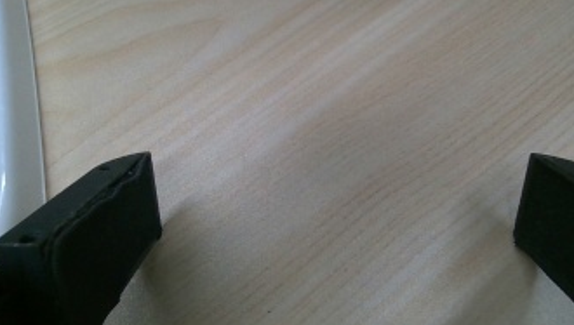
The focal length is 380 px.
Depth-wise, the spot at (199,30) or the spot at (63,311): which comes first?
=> the spot at (63,311)
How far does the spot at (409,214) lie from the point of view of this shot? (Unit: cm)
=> around 10.2 centimetres
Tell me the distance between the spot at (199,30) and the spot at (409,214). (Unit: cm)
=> around 9.3 centimetres
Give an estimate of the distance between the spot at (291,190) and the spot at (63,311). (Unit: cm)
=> around 6.1 centimetres
